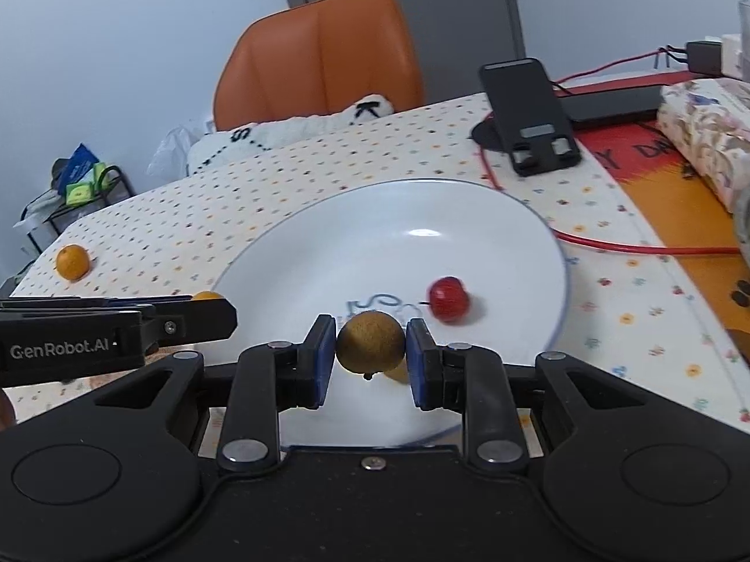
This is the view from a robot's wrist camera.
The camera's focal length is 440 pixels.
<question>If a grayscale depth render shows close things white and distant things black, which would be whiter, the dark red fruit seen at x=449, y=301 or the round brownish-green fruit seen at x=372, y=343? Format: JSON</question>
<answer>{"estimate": "the round brownish-green fruit"}</answer>
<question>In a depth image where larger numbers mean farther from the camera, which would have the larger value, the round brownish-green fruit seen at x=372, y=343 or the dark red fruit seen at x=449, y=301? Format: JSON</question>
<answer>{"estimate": "the dark red fruit"}</answer>
